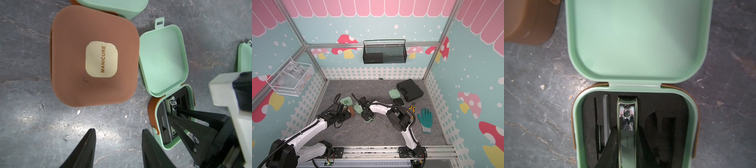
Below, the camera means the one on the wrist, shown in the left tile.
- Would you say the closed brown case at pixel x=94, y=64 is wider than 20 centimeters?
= no
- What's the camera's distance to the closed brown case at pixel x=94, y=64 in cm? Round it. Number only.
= 12
